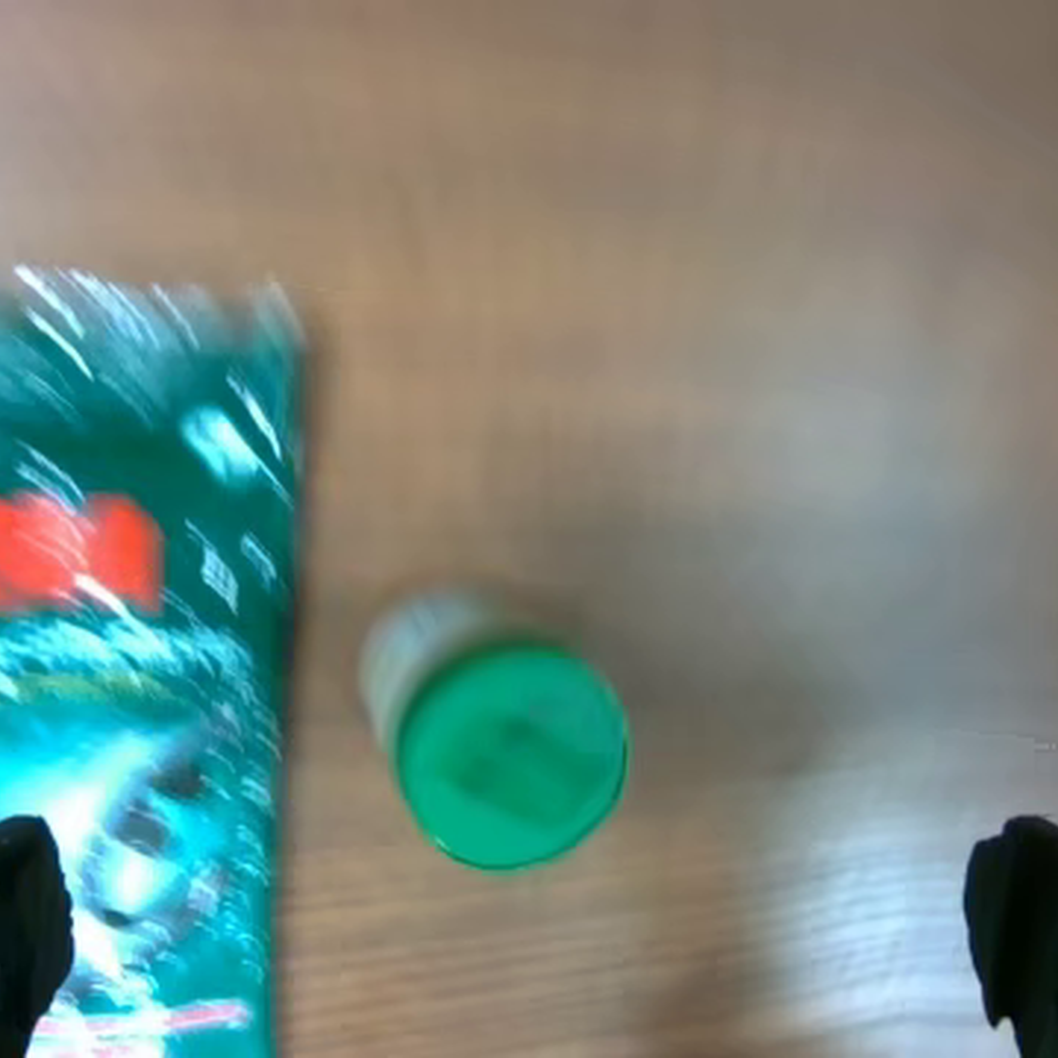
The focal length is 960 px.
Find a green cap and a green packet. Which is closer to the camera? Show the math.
Green cap: at (512, 733), depth ≈ 27.2 cm
Green packet: at (30, 442), depth ≈ 30.1 cm
Compare the depths: 27.2 < 30.1
Answer: green cap
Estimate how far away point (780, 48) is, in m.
0.354
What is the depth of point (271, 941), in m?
0.348
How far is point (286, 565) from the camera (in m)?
0.330
